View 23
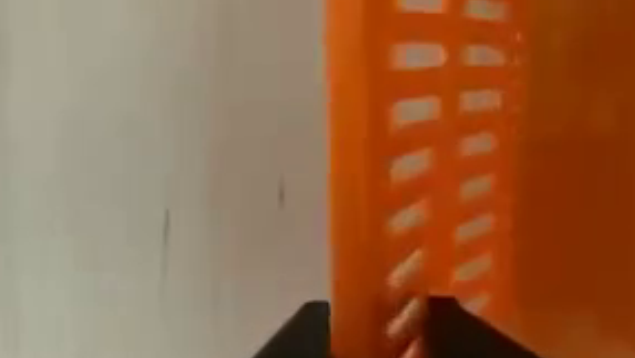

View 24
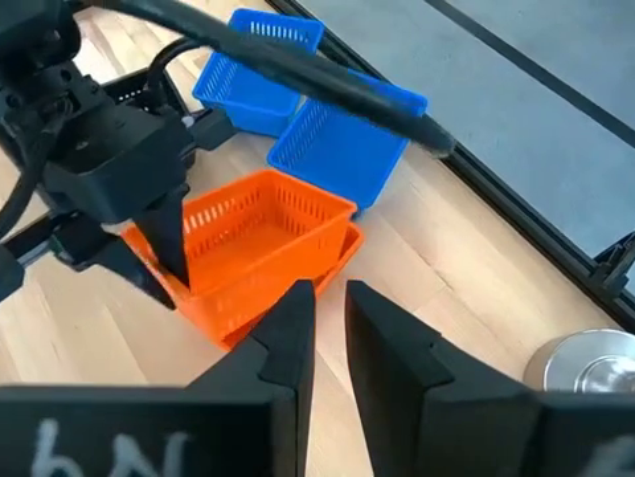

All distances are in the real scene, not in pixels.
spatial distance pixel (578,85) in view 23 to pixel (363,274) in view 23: 6.3 cm
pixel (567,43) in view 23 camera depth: 12.1 cm
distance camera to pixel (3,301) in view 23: 15.8 cm
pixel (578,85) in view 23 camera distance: 12.1 cm
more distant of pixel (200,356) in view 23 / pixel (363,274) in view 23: pixel (200,356) in view 23
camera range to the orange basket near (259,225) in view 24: 40.3 cm
